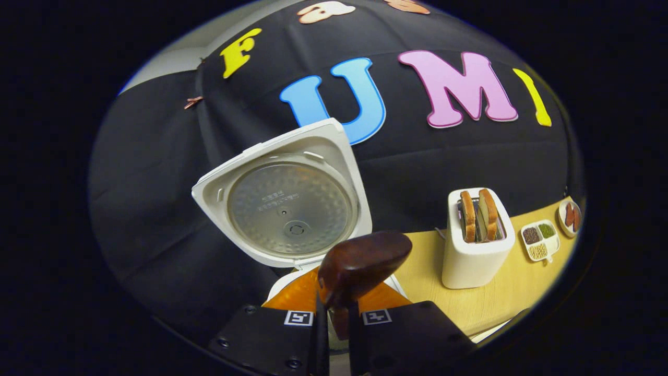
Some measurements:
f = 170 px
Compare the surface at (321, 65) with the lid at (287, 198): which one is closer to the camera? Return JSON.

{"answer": "lid at (287, 198)"}

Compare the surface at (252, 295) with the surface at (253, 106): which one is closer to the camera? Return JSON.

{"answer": "surface at (253, 106)"}

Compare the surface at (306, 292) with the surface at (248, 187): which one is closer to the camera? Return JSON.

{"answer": "surface at (306, 292)"}

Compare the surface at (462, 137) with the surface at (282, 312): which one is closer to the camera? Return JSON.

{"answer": "surface at (282, 312)"}

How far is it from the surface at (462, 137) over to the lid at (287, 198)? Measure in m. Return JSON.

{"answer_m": 0.507}

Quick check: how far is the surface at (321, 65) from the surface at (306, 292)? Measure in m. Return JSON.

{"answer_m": 0.596}

